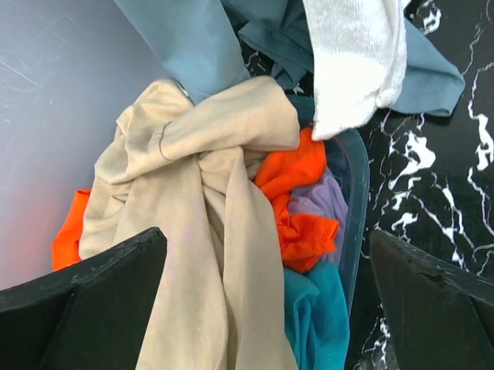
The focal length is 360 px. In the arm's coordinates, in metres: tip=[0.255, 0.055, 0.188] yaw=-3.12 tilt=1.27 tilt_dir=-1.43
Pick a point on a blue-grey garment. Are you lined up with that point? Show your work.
Blue-grey garment: pixel (172, 3)
Spot straight below the gripper: (323, 272)
Error right in the image ≈ -0.075 m
Error up in the image ≈ 0.173 m
Image right, in the arm's axes = (cos(yaw), sin(yaw)) = (cos(-3.12), sin(-3.12)) = (-1.000, -0.022)
Image up, in the arm's axes = (-sin(yaw), cos(yaw)) = (0.022, -1.000)
Move = error right * image right + error up * image up = -0.075 * (-1.000, -0.022) + 0.173 * (0.022, -1.000) = (0.079, -0.171) m
New position = tip + move = (0.255, 0.055) + (0.079, -0.171) = (0.334, -0.116) m
Length of the move = sqrt(0.079^2 + (-0.171)^2) = 0.188 m
Lined up (within 0.02 m)? 0.188 >= 0.02, so no
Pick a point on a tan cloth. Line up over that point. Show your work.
Tan cloth: pixel (174, 172)
Spot straight below the gripper: (323, 272)
Error right in the image ≈ -0.100 m
Error up in the image ≈ 0.072 m
Image right, in the arm's axes = (cos(yaw), sin(yaw)) = (cos(-3.12), sin(-3.12)) = (-1.000, -0.022)
Image up, in the arm's axes = (-sin(yaw), cos(yaw)) = (0.022, -1.000)
Move = error right * image right + error up * image up = -0.100 * (-1.000, -0.022) + 0.072 * (0.022, -1.000) = (0.102, -0.070) m
New position = tip + move = (0.255, 0.055) + (0.102, -0.070) = (0.357, -0.015) m
Length of the move = sqrt(0.102^2 + (-0.070)^2) = 0.124 m
Lined up already (within 0.02 m)? 0.124 >= 0.02, so no
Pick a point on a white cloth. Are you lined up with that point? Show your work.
White cloth: pixel (353, 3)
Spot straight below the gripper: (323, 272)
Error right in the image ≈ 0.043 m
Error up in the image ≈ 0.138 m
Image right, in the arm's axes = (cos(yaw), sin(yaw)) = (cos(-3.12), sin(-3.12)) = (-1.000, -0.022)
Image up, in the arm's axes = (-sin(yaw), cos(yaw)) = (0.022, -1.000)
Move = error right * image right + error up * image up = 0.043 * (-1.000, -0.022) + 0.138 * (0.022, -1.000) = (-0.040, -0.139) m
New position = tip + move = (0.255, 0.055) + (-0.040, -0.139) = (0.215, -0.084) m
Length of the move = sqrt((-0.040)^2 + (-0.139)^2) = 0.145 m
Lined up (within 0.02 m)? 0.145 >= 0.02, so no
